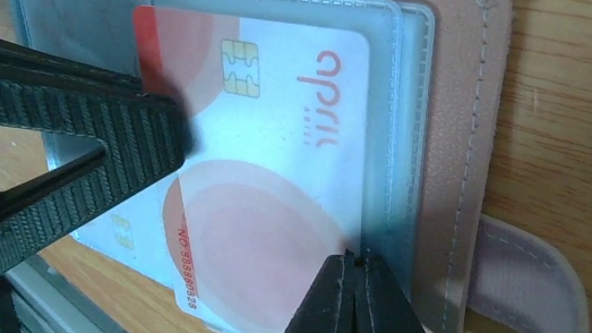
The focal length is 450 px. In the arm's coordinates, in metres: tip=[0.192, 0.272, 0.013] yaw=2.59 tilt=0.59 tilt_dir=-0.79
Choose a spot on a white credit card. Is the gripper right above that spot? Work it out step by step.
White credit card: pixel (263, 202)
Spot straight below the gripper: (371, 261)
Error right in the picture ~ -0.024 m
Error up in the picture ~ 0.012 m
Picture right, in the arm's axes = (cos(yaw), sin(yaw)) = (cos(2.59), sin(2.59)) = (-0.852, 0.524)
Picture up, in the arm's axes = (-sin(yaw), cos(yaw)) = (-0.524, -0.852)
Move = error right * picture right + error up * picture up = -0.024 * (-0.852, 0.524) + 0.012 * (-0.524, -0.852) = (0.014, -0.023) m
New position = tip + move = (0.192, 0.272) + (0.014, -0.023) = (0.206, 0.249) m
Distance to move = sqrt(0.014**2 + (-0.023)**2) = 0.027 m
Lined up (within 0.02 m)? 0.027 >= 0.02, so no
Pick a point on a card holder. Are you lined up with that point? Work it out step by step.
Card holder: pixel (419, 220)
Spot straight below the gripper: (371, 261)
Error right in the picture ~ 0.013 m
Error up in the picture ~ 0.017 m
Picture right, in the arm's axes = (cos(yaw), sin(yaw)) = (cos(2.59), sin(2.59)) = (-0.852, 0.524)
Picture up, in the arm's axes = (-sin(yaw), cos(yaw)) = (-0.524, -0.852)
Move = error right * picture right + error up * picture up = 0.013 * (-0.852, 0.524) + 0.017 * (-0.524, -0.852) = (-0.020, -0.008) m
New position = tip + move = (0.192, 0.272) + (-0.020, -0.008) = (0.172, 0.264) m
Distance to move = sqrt((-0.020)**2 + (-0.008)**2) = 0.022 m
Lined up (within 0.02 m)? 0.022 >= 0.02, so no
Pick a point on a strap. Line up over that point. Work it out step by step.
Strap: pixel (525, 287)
Spot straight below the gripper: (371, 261)
Error right in the picture ~ 0.033 m
Error up in the picture ~ 0.009 m, after correcting for the viewing angle (in raw pixels, the point is below the landing spot)
Picture right, in the arm's axes = (cos(yaw), sin(yaw)) = (cos(2.59), sin(2.59)) = (-0.852, 0.524)
Picture up, in the arm's axes = (-sin(yaw), cos(yaw)) = (-0.524, -0.852)
Move = error right * picture right + error up * picture up = 0.033 * (-0.852, 0.524) + 0.009 * (-0.524, -0.852) = (-0.033, 0.010) m
New position = tip + move = (0.192, 0.272) + (-0.033, 0.010) = (0.159, 0.282) m
Distance to move = sqrt((-0.033)**2 + 0.010**2) = 0.034 m
Lined up before the move (within 0.02 m)? 0.034 >= 0.02, so no
